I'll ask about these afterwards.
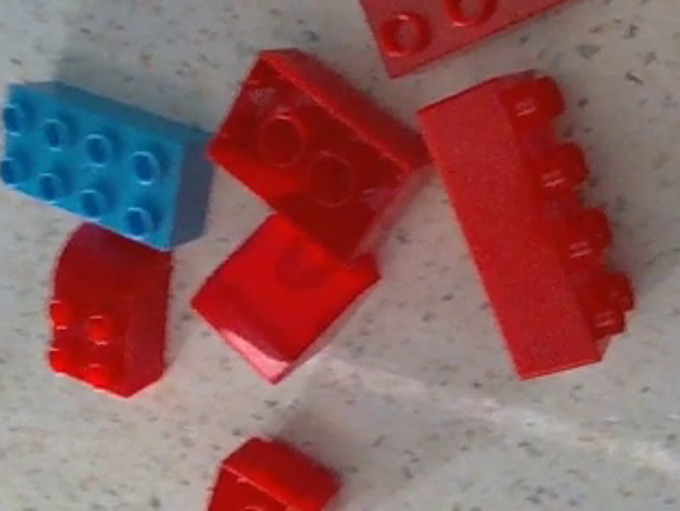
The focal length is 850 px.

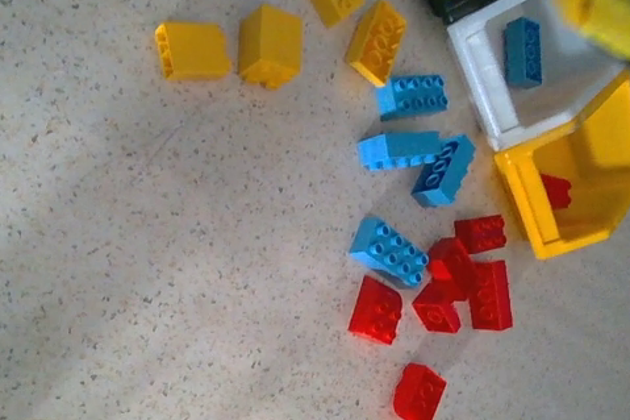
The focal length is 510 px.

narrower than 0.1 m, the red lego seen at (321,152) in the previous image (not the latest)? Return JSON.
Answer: {"estimate": true}
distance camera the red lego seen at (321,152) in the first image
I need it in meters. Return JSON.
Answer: {"estimate_m": 0.205}
